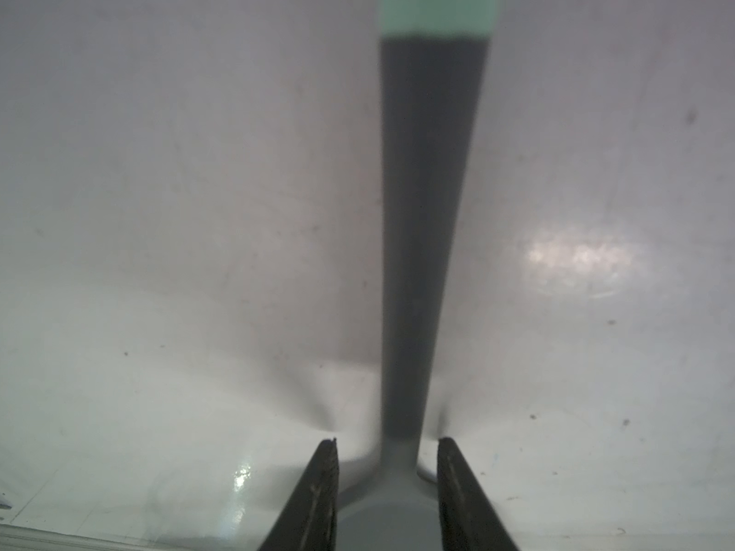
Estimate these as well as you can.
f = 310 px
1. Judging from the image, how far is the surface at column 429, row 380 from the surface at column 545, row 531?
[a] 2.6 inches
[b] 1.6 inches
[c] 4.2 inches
c
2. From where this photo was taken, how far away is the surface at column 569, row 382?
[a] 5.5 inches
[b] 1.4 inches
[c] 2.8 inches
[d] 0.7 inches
c
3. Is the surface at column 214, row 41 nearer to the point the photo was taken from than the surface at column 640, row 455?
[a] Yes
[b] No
a
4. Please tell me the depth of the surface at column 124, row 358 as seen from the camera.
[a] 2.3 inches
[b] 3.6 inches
b
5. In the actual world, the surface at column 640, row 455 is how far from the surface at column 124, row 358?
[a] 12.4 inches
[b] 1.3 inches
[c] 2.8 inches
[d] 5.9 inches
d
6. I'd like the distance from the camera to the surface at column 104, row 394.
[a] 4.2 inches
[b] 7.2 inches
a
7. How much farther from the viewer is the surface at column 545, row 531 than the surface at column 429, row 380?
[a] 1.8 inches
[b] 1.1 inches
a
